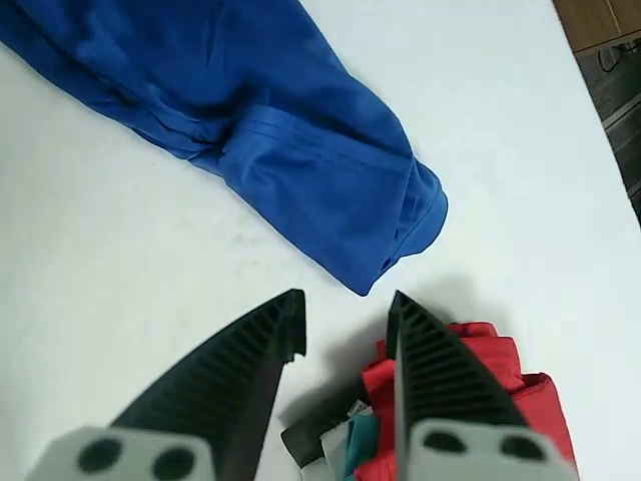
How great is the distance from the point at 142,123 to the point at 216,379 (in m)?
0.20

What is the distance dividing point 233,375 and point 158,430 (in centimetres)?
1.9

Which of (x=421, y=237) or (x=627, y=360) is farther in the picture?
(x=627, y=360)

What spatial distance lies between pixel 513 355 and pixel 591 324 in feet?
0.46

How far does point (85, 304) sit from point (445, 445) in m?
0.25

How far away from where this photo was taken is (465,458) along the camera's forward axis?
0.07 meters

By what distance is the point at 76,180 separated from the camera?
0.26 metres

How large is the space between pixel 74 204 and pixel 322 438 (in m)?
0.21

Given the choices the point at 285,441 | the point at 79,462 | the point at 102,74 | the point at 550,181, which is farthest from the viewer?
the point at 550,181

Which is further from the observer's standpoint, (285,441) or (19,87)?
(285,441)

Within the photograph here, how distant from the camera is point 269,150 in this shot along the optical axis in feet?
0.86

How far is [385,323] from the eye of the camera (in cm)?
32.6

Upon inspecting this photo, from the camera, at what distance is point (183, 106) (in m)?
0.26

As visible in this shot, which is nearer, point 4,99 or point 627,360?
point 4,99

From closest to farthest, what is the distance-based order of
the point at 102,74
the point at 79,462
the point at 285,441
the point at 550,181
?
the point at 79,462 < the point at 102,74 < the point at 285,441 < the point at 550,181

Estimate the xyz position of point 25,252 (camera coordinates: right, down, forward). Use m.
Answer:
(-0.168, 0.006, 0.249)

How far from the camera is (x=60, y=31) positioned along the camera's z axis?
23.8cm

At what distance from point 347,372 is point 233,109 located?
19.1cm

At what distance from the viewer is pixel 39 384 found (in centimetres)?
25.5

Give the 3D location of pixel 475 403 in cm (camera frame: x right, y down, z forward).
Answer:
(2.8, 3.1, 8.7)

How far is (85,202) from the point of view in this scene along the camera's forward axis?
0.846 feet

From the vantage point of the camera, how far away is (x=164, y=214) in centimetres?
27.2

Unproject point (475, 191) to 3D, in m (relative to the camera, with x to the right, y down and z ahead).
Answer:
(0.110, -0.037, 0.345)
